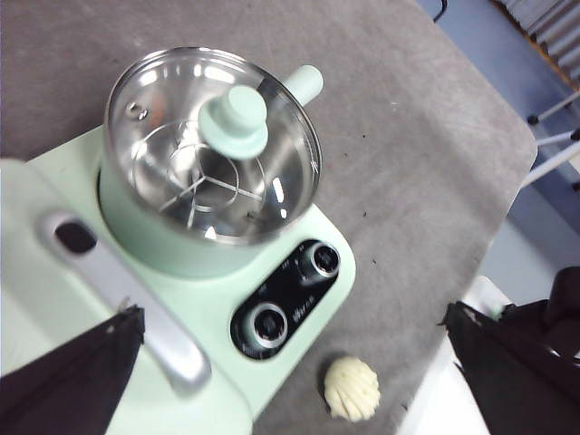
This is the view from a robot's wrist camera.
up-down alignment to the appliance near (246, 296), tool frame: down 11.4 centimetres
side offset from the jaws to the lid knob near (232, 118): left 4.2 centimetres
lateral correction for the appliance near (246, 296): left 4.3 centimetres
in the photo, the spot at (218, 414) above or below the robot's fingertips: below
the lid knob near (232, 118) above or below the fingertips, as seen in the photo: above
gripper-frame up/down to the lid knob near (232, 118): up 3.9 centimetres
